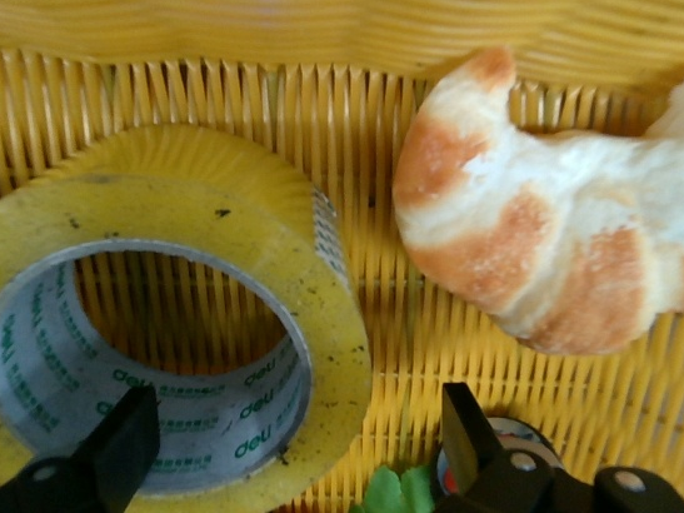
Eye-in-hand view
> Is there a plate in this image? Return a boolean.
false
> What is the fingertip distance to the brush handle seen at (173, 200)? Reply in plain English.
This photo doesn't show any brush handle.
> What side-to-side motion aligns the claw with the croissant seen at (555, 225)? Reply in plain English.
With respect to the gripper tips, the lateral displacement of the croissant seen at (555, 225) is 6.5cm right.
